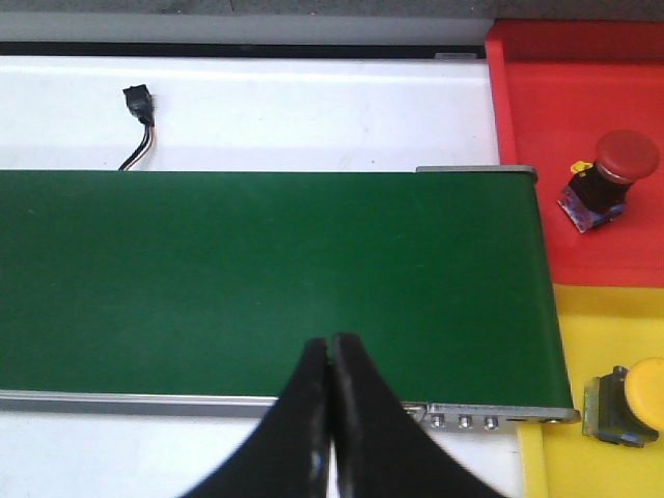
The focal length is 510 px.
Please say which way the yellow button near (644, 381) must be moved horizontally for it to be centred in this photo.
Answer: left
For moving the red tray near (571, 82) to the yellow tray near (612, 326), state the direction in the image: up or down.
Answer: down
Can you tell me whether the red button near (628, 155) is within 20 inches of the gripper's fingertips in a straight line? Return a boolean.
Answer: true
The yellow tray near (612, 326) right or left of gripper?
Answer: right
